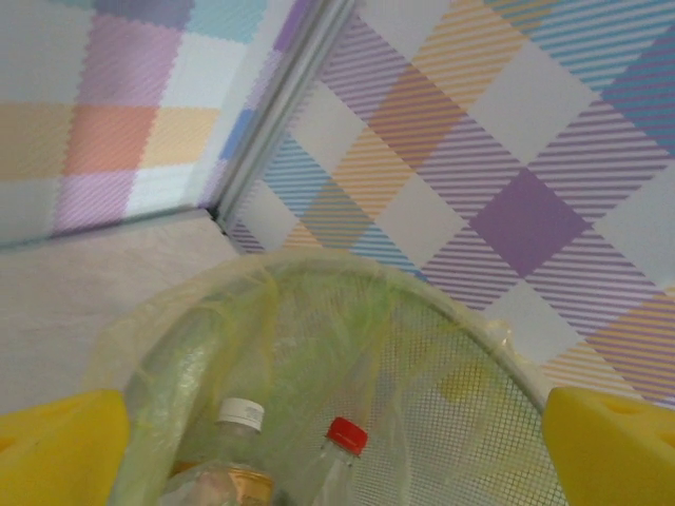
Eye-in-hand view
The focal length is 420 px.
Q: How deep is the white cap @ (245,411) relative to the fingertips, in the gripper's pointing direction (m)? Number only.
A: 0.138
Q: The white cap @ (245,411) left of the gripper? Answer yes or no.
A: yes
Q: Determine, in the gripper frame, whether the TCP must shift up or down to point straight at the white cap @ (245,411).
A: down
